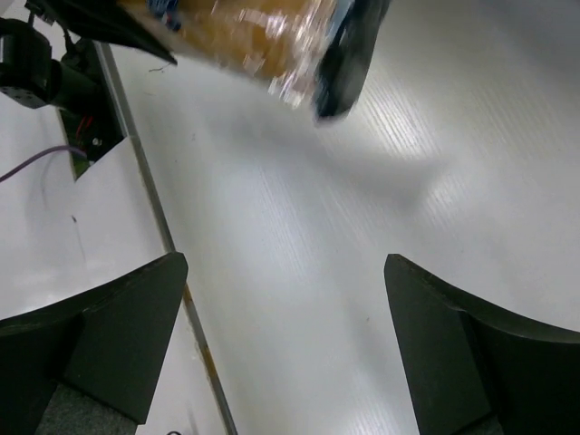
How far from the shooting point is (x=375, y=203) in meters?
0.355

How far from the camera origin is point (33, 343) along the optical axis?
0.065 meters

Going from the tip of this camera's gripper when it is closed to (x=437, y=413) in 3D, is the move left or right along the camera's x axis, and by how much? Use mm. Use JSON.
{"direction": "right", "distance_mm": 43}

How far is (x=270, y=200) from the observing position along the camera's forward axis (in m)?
0.404

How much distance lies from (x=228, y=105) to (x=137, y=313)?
1.222ft

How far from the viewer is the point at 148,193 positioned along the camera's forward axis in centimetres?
47.8

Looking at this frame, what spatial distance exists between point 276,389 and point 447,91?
1.150 feet

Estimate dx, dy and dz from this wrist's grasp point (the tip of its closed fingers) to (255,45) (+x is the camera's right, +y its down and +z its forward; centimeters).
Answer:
(-1.5, -10.0, 2.1)

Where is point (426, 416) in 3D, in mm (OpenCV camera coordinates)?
(37, 59, 103)

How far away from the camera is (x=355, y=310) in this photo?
1.162ft

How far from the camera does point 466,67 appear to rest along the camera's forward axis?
0.330 meters

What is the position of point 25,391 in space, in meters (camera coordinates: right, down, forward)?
(-0.050, 0.032, 0.064)

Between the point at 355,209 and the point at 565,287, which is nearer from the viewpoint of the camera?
the point at 565,287

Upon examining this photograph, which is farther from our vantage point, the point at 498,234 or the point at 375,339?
the point at 375,339

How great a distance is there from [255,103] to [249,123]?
0.080ft

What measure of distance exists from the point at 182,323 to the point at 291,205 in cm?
20.3

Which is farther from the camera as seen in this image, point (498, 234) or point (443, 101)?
point (443, 101)

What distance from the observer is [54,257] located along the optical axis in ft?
1.809

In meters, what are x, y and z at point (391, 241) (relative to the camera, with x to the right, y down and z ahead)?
(0.090, 0.026, 0.345)

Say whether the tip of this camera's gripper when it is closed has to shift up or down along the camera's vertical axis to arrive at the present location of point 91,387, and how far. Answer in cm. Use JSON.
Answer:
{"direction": "down", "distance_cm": 2.2}

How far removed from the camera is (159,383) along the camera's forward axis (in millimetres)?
446

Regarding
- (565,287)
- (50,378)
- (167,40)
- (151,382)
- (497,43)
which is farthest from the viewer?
(497,43)

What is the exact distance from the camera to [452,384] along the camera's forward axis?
0.279 feet

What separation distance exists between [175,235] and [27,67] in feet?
0.857

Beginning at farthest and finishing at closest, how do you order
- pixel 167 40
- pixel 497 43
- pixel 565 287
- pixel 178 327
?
pixel 178 327
pixel 497 43
pixel 565 287
pixel 167 40

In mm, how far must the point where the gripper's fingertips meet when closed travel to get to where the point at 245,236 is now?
270

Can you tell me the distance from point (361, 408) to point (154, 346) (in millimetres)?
289
